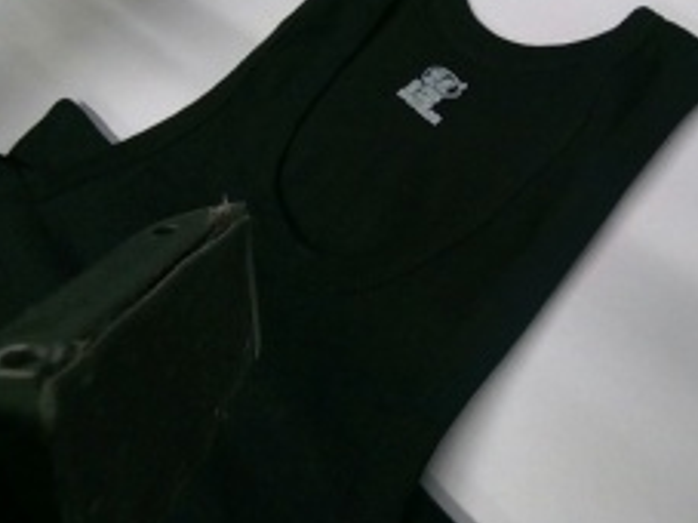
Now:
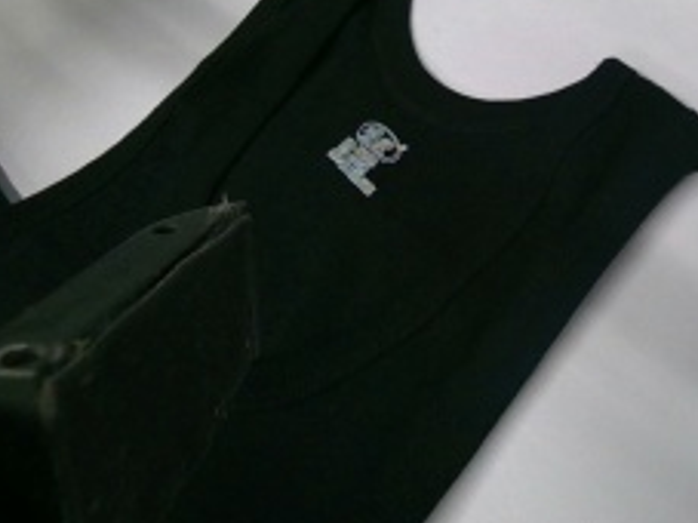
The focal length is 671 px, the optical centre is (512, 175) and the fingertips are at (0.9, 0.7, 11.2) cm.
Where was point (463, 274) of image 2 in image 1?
[520, 180]
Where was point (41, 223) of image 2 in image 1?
[143, 159]
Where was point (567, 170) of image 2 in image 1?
[606, 96]
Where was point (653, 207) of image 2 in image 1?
[679, 121]
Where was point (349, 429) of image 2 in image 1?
[427, 302]
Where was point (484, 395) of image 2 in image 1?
[541, 271]
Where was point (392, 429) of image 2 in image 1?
[464, 300]
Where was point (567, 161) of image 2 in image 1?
[606, 89]
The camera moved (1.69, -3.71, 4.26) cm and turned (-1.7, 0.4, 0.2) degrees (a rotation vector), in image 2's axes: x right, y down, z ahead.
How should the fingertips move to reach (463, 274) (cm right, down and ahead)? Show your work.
Same point in image 1: (520, 180)
Lens distortion: small
Without the rotation = (520, 180) rotated by (1.7, -0.4, -0.2) degrees = (515, 160)
Disparity in y = 160 − 274 = -114 px
Pixels from centre = 160 − 175 = -15 px
Depth = (focal length × move down − pixels from centre × move ahead) / disparity = (671 × (-3.71) − (-15) × 4.26) / (-114) = (-2489.41 − (-63.9)) / (-114) = -2425.51 / (-114) = 21.3 cm
Right of the camera = (x − centre x) × depth / focal length = (463 − 512) × 21.3 / 671 = -1.6 cm
Down from the camera = (y − centre y) × depth / focal length = (274 − 175) × 21.3 / 671 = 3.1 cm
Offset = (right, down, depth) − fingertips = (-1.6, 3.1, 21.3) − (0.9, 0.7, 11.2) = (-2.5, 2.4, 10.1) cm
Between the fingers? no
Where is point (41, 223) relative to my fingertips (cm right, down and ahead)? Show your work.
Same point in image 1: (143, 159)
Lens distortion: small
Without the rotation = (143, 159) rotated by (1.7, -0.4, -0.2) degrees = (136, 140)
Disparity in x = 136 − 41 = 95 px
Pixels from centre = 136 − 512 = -376 px
Depth = (focal length × move right − pixels from centre × move ahead) / disparity = (671 × 1.69 − (-376) × 4.26) / 95 = (1133.99 − (-1601.76)) / 95 = 2735.75 / 95 = 28.8 cm
Right of the camera ≈ -20.5 cm
Down from the camera ≈ 2.1 cm
Offset = (right, down, depth) − fingertips = (-20.5, 2.1, 28.8) − (0.9, 0.7, 11.2) = (-21.4, 1.4, 17.6) cm
Between the fingers? no
